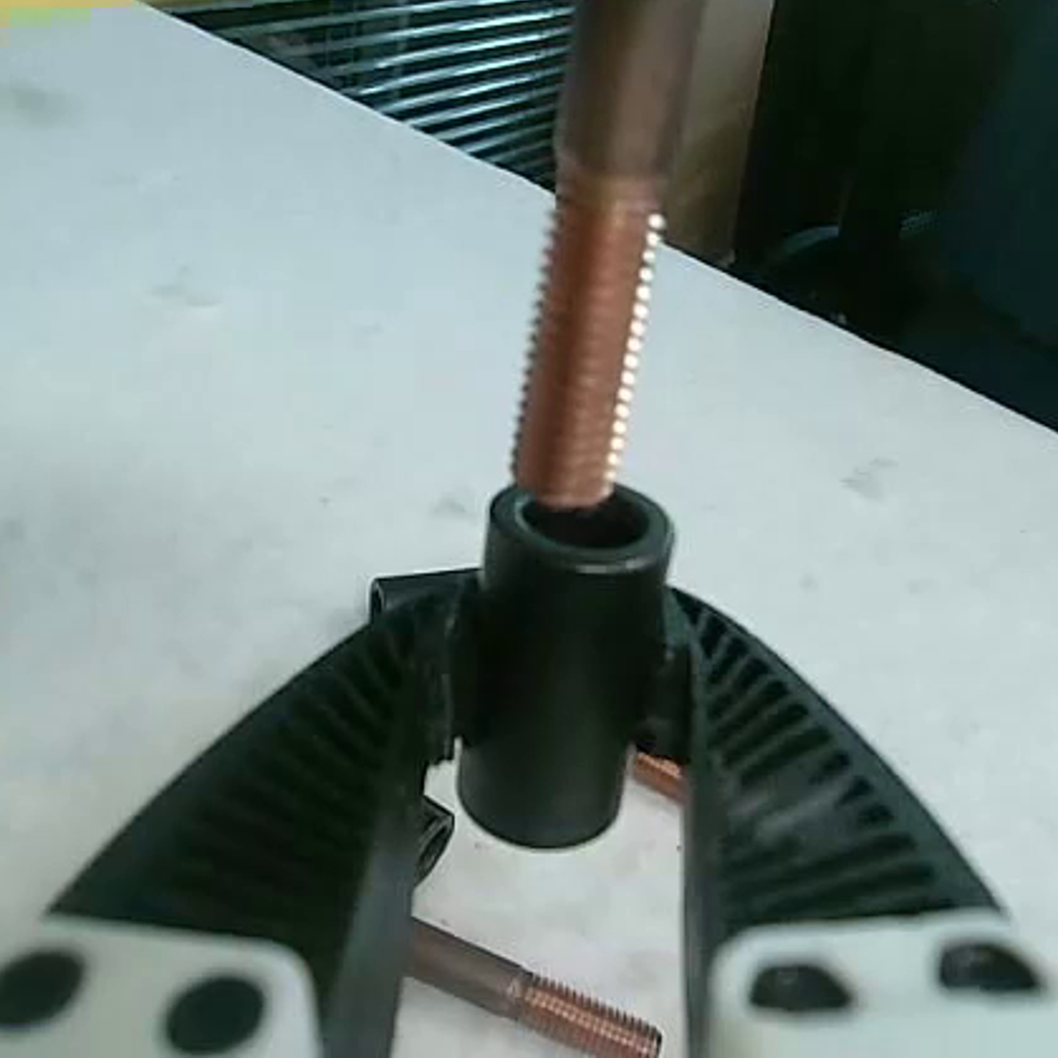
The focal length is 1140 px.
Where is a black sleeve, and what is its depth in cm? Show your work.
Location: (564, 683)
Edges: (457, 646), (658, 683)
Size in pixels = √((658 - 457)² + (683 - 646)²) = 204 px
Actual size ≈ 2.2 cm
Distance = focal length · actual size / size in pixels = 1140 · 2.2 / 204 = 12.3 cm
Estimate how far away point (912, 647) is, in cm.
32.1
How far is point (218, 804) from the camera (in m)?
0.095
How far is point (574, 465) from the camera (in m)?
0.111
